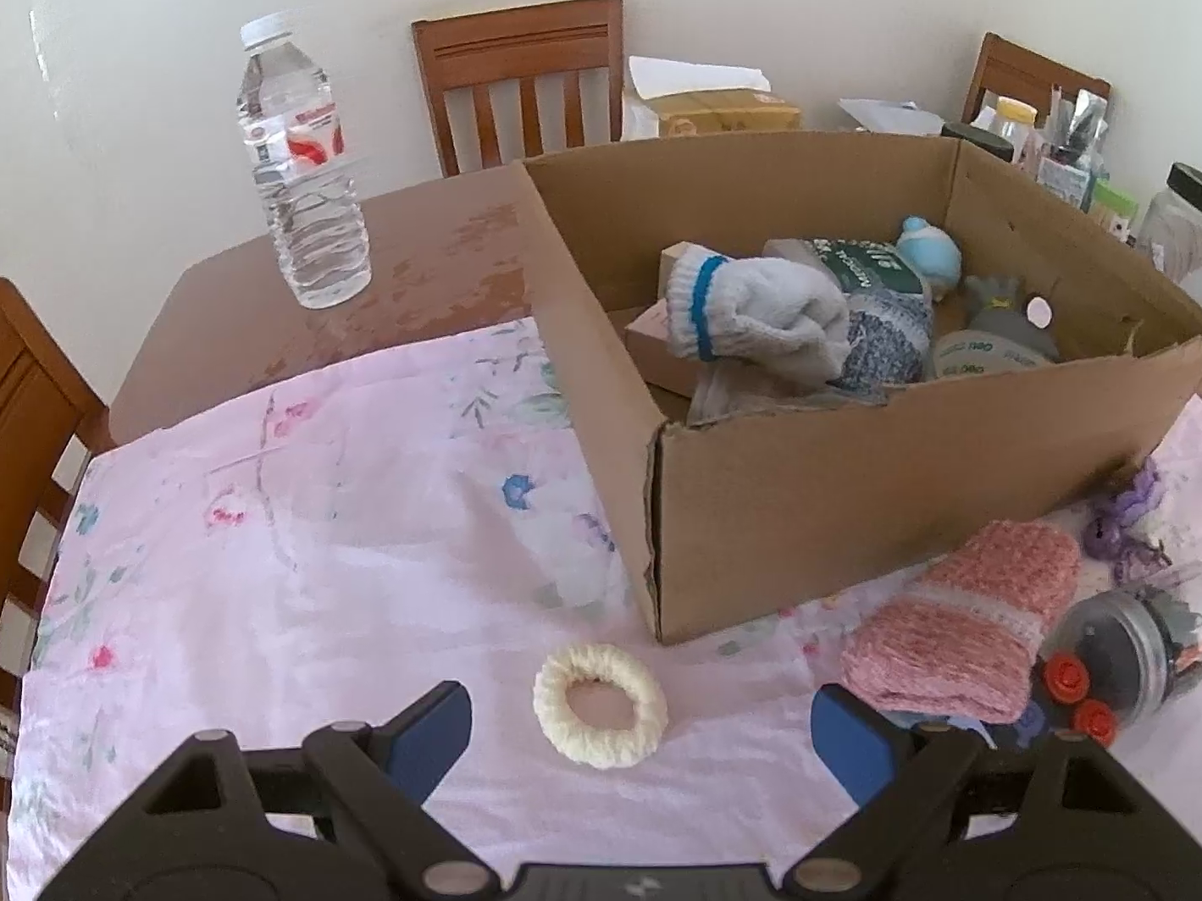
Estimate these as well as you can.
Suppose the image is rotated so its left edge becomes the top edge. Would the pink knitted roll be below or above the cream scrunchie?
Answer:
below
Which of the pink knitted roll or the cream scrunchie would a right-to-left scan of the image pass over second?
Answer:
the cream scrunchie
